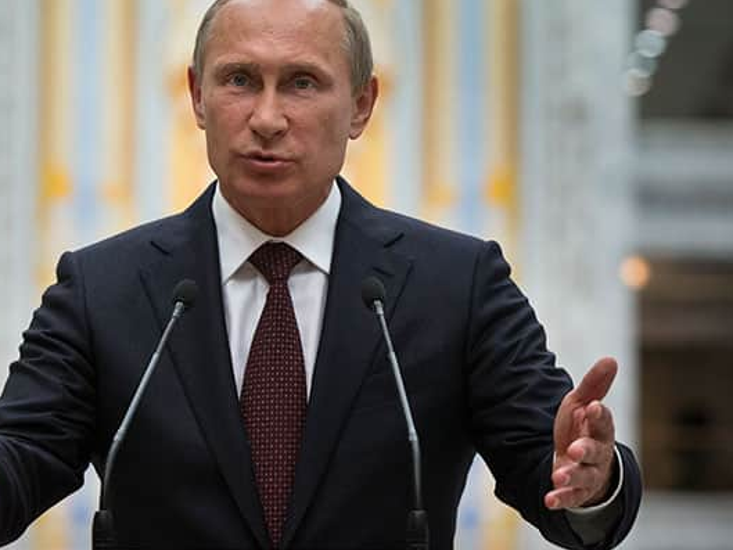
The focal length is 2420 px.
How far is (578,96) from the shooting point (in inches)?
593

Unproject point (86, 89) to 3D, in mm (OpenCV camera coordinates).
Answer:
(-1722, -1143, 14844)

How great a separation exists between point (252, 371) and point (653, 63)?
18.2 meters

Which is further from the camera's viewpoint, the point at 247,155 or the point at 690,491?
the point at 690,491

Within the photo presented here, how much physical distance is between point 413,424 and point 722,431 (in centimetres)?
2077

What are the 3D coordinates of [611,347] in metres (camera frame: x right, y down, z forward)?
(1.50, 0.44, 14.89)

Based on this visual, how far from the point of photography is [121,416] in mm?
2772

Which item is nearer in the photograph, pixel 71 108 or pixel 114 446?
pixel 114 446

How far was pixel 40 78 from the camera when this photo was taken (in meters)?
14.9

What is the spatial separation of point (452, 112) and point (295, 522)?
40.6 ft

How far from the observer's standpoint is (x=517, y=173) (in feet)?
49.4

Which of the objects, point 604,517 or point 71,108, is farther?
point 71,108

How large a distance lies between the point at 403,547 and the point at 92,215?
1210 cm

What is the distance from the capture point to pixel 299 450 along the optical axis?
106 inches

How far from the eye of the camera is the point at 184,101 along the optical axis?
14665 mm

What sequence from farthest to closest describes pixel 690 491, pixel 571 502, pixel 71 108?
pixel 690 491
pixel 71 108
pixel 571 502

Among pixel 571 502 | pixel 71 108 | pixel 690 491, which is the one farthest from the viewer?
pixel 690 491

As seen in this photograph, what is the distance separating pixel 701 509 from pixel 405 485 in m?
17.9

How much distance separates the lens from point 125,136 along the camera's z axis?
14834mm

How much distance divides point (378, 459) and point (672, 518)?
58.4 ft

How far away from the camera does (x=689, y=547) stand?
20.2 m

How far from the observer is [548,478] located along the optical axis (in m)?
2.67

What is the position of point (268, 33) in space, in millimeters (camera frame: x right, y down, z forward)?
(-110, -270, 2705)
